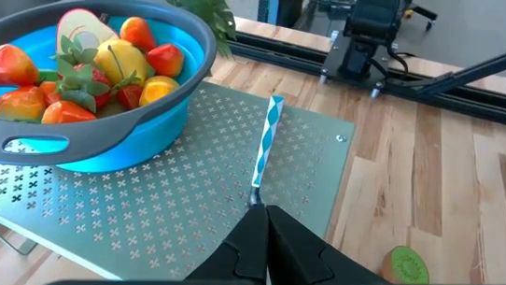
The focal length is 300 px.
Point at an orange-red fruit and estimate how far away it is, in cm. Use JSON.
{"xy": [164, 56], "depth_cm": 27.6}
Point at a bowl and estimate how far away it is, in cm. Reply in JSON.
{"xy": [100, 145], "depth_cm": 16.7}
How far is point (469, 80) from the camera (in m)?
0.53
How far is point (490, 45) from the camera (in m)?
2.47
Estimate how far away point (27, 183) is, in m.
0.25
